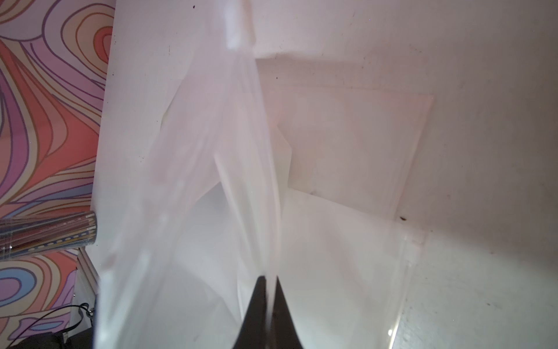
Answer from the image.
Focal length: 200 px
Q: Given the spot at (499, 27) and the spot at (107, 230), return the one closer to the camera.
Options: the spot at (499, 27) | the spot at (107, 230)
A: the spot at (499, 27)
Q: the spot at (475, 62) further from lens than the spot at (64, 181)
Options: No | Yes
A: No
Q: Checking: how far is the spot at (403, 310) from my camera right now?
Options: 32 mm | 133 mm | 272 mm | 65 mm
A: 133 mm
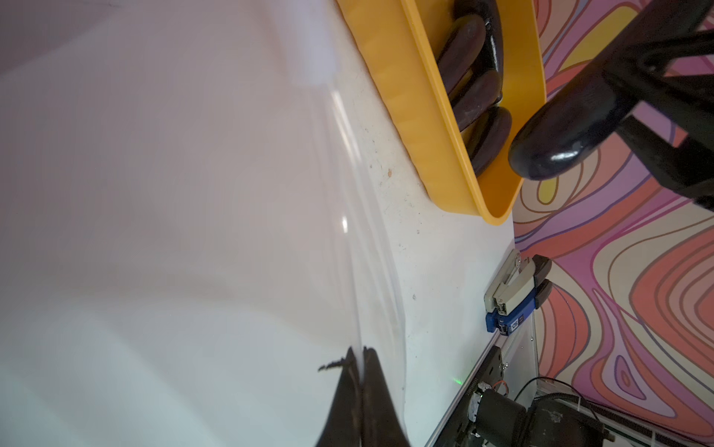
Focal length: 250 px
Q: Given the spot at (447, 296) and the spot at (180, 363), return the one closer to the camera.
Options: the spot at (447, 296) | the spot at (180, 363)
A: the spot at (180, 363)
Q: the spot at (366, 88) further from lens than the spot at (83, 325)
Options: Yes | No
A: Yes
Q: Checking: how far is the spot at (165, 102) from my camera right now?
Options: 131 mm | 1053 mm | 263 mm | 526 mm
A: 131 mm
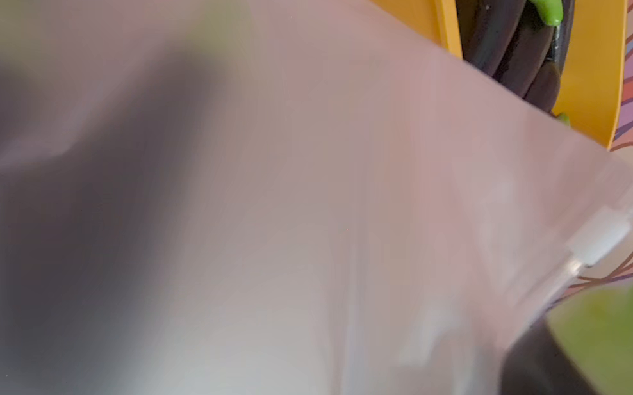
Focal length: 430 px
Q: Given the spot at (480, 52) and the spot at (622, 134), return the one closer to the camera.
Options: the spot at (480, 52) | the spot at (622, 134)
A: the spot at (480, 52)
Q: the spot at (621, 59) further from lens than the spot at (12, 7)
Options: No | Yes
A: Yes
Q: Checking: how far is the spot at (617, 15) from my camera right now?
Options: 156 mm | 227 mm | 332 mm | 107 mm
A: 332 mm
